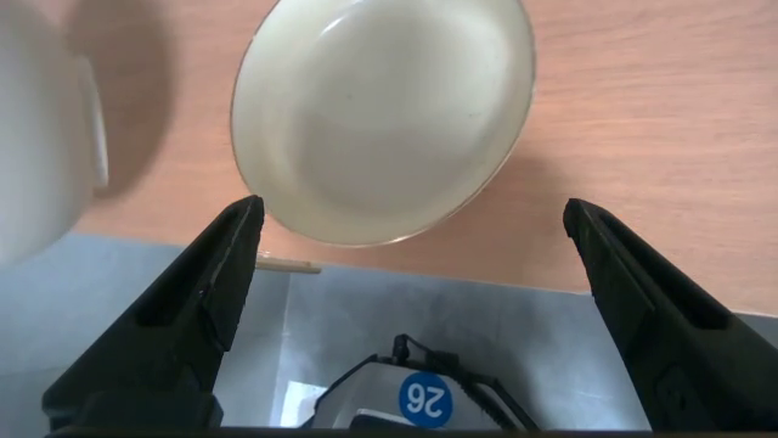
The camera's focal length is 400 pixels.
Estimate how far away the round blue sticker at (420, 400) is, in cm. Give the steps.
Physical size: about 9.9 cm
Endpoints: (399, 400), (451, 400)
Size in pixels = 451 - 399 = 52 px
Depth = focal length * physical size / size in pixels = 400 * 9.9 / 52 = 76.2 cm
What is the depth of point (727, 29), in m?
0.168
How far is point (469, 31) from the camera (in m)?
0.186
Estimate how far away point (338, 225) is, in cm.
19.5
